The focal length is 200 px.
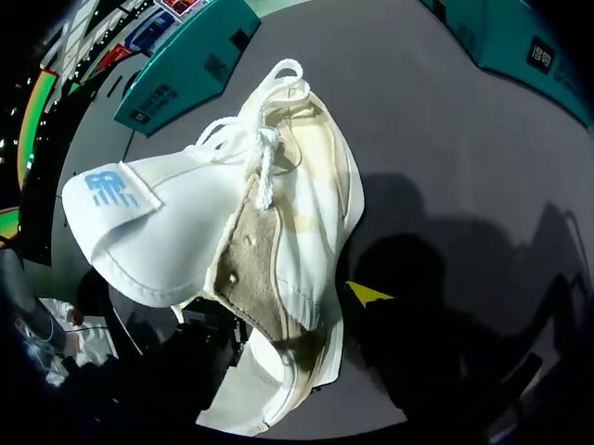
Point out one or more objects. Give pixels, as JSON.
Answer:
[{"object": "white laces", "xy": [263, 154]}, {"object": "tongue", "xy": [139, 217]}]

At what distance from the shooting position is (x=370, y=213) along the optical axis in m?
0.153

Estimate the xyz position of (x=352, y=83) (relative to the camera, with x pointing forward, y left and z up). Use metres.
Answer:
(0.181, -0.057, 0.145)

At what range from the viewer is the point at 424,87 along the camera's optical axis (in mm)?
146

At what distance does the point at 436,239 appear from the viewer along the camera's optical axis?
0.416 feet

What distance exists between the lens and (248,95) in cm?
24.7

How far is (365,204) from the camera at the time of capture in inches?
6.14

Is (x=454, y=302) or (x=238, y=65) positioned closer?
(x=454, y=302)

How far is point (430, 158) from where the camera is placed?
0.452ft

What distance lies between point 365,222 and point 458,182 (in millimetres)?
91

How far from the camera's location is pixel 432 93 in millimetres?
142

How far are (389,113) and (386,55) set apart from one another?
0.105 meters

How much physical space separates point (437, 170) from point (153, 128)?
0.602 metres

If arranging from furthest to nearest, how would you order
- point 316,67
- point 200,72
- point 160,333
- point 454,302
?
point 160,333 → point 200,72 → point 316,67 → point 454,302

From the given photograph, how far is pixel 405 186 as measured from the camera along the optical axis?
0.473ft

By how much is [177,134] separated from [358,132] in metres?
0.350

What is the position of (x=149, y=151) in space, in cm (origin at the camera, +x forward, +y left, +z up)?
(38.5, 39.6, 16.2)

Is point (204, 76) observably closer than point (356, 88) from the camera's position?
No
